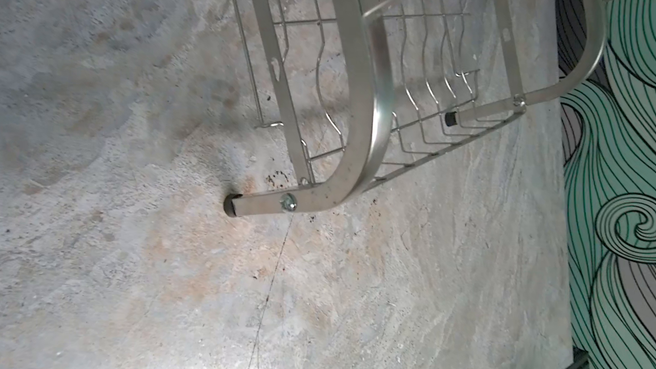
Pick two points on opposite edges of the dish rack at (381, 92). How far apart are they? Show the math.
Real size ≈ 30.7 cm
Edges: (240, 39), (604, 39)
Apparent size = 604 - 240 = 364 px
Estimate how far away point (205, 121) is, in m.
0.25
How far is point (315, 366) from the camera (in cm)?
29.5
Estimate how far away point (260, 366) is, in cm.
26.5
